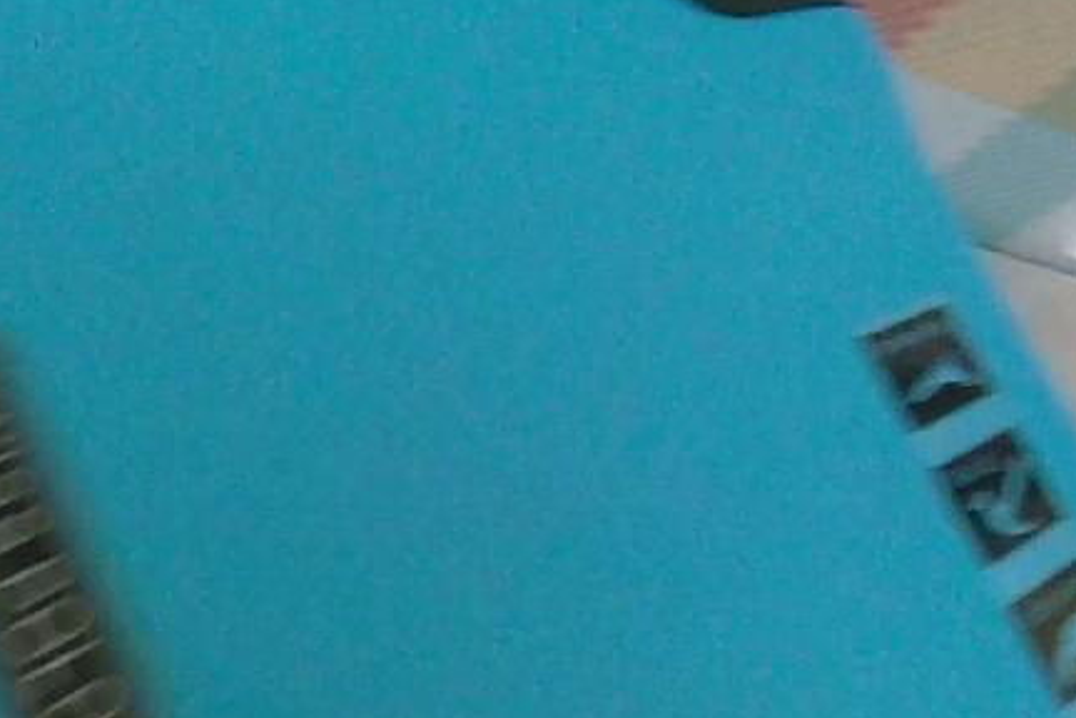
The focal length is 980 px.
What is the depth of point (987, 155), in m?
0.503
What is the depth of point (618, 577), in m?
0.149
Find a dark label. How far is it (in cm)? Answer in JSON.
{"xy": [932, 370], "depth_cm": 19.1}
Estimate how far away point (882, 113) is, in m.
0.211
